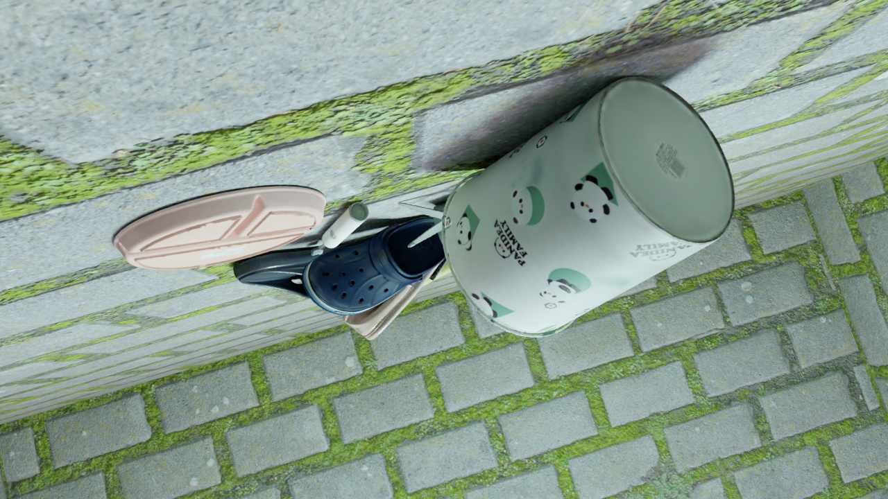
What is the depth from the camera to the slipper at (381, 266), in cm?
96.4
